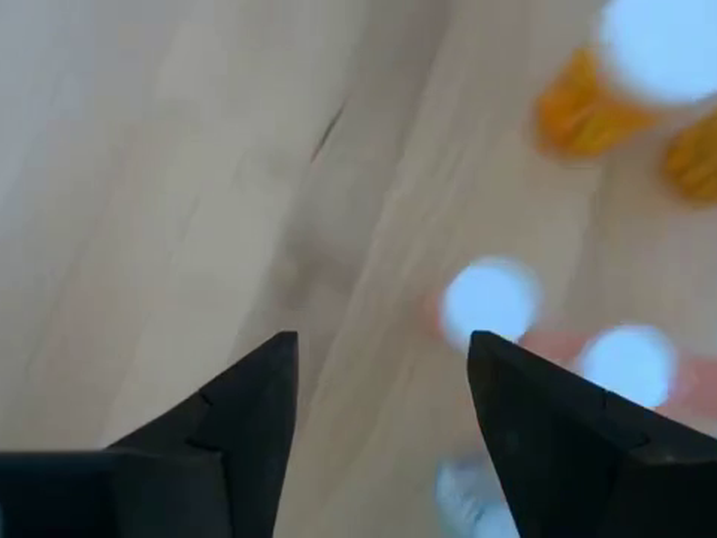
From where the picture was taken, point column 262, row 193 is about 10.1 inches away.
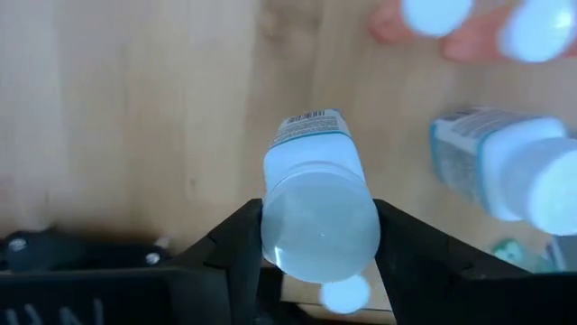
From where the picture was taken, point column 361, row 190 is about 3.5 inches away.
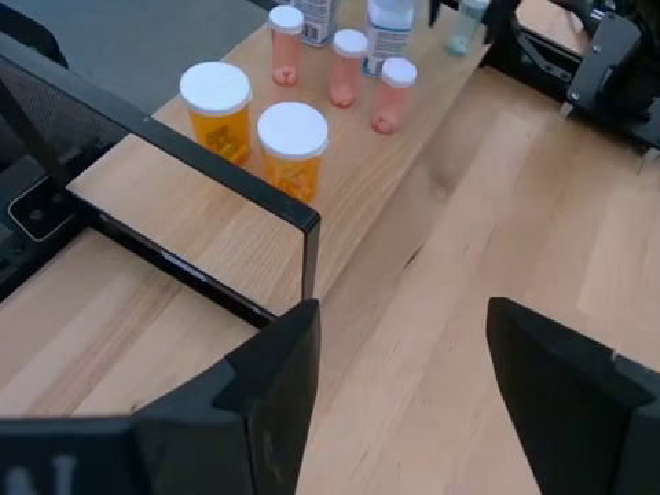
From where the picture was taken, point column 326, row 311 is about 13.9 inches away.
